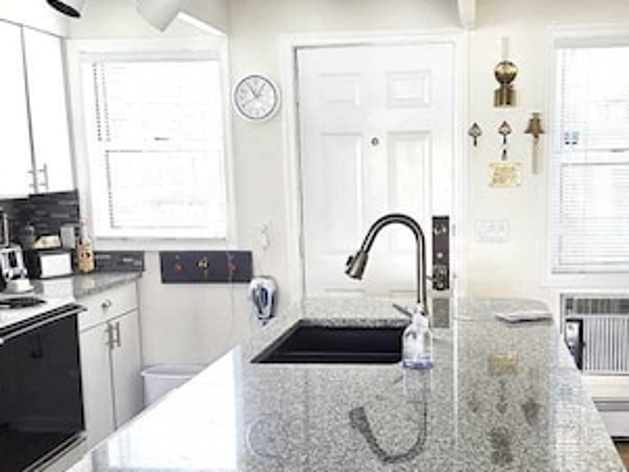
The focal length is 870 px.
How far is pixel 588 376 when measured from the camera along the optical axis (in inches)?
175

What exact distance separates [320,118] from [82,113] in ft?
4.04

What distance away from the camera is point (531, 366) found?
2.17 m

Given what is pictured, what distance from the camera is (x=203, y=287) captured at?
4723 mm

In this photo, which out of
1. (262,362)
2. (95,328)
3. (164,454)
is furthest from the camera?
(95,328)

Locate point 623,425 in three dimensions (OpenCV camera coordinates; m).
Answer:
(1.62, 0.99, 4.39)

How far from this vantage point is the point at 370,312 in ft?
10.0

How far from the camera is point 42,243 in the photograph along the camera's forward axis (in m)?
4.64

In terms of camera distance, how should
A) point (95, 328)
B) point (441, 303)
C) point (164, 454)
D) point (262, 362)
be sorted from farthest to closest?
point (95, 328), point (441, 303), point (262, 362), point (164, 454)

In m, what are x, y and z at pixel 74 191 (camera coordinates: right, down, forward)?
(-1.25, -0.22, 4.75)

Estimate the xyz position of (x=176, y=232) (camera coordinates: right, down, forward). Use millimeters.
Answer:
(-725, -9, 4756)

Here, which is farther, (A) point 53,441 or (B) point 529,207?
(B) point 529,207

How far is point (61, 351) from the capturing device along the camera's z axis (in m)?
3.76

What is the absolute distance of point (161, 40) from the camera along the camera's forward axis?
4.65m

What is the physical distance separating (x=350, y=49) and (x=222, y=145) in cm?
82

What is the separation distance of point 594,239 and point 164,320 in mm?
2321

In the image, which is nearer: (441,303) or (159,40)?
(441,303)

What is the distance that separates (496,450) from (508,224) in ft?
9.86

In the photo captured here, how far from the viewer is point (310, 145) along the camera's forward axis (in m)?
4.61

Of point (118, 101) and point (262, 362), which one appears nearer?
point (262, 362)

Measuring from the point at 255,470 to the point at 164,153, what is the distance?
342 cm

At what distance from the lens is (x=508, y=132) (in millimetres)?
4398

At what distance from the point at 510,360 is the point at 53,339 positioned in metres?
2.13
